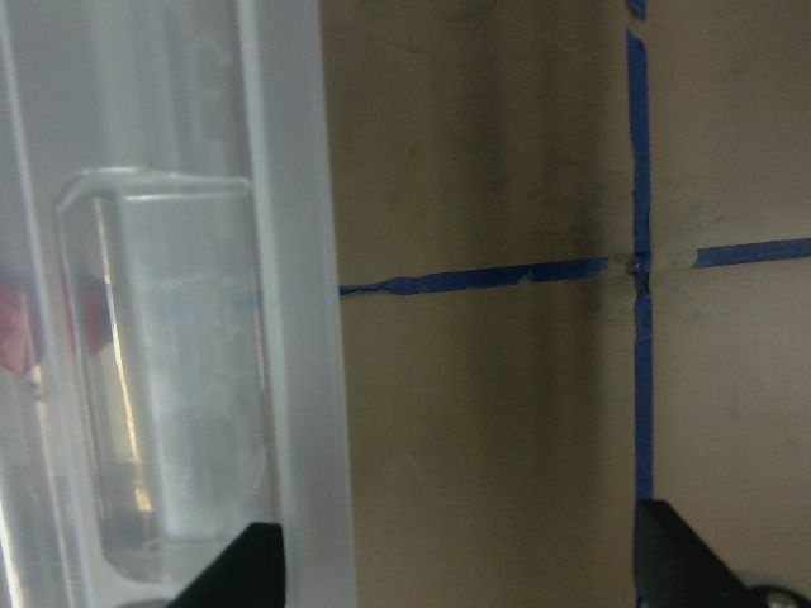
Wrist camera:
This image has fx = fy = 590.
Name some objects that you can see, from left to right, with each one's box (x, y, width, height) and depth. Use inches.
1. red object: [0, 281, 41, 94], 11.0 in
2. blue tape strip: [340, 258, 270, 38], 12.0 in
3. blue tape strip: [627, 30, 27, 469], 11.3 in
4. blue tape strip: [693, 238, 118, 31], 12.1 in

